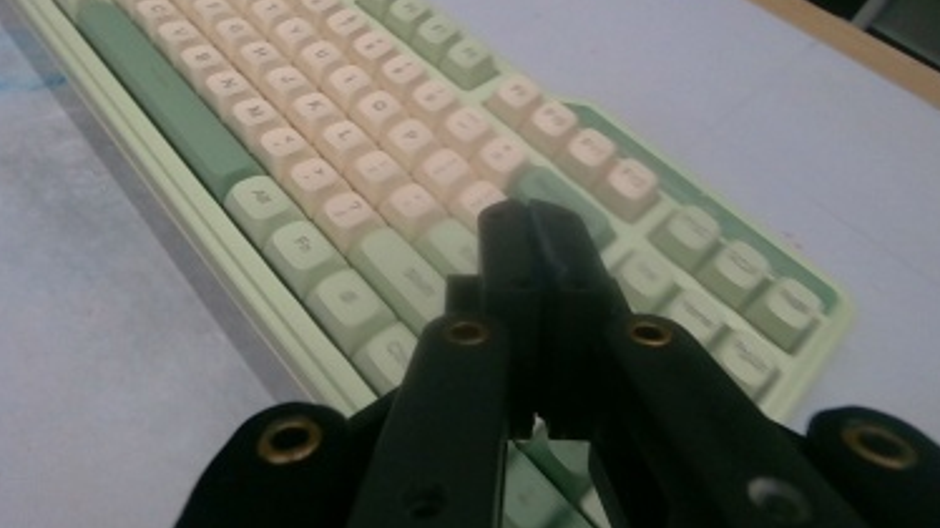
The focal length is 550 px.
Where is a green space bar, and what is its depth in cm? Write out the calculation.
Position in the image: (222, 164)
Opposite edges: (146, 112), (182, 81)
Apparent span = √((182 - 146)² + (112 - 81)²) = 48 px
Actual span ≈ 1.7 cm
Depth = focal length · actual span / apparent span = 550 · 1.7 / 48 = 19.5 cm
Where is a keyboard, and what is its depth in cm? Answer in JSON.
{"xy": [325, 124], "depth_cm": 19.9}
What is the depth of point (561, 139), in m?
0.20
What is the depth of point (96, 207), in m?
0.20
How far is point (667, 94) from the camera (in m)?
0.29
